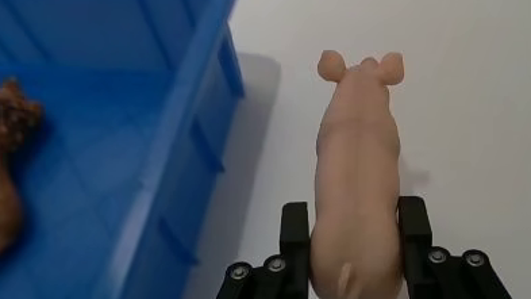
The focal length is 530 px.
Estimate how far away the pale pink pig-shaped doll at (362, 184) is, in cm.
16.4
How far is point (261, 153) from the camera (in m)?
0.273
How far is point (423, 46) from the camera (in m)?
0.318
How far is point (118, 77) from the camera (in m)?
0.303
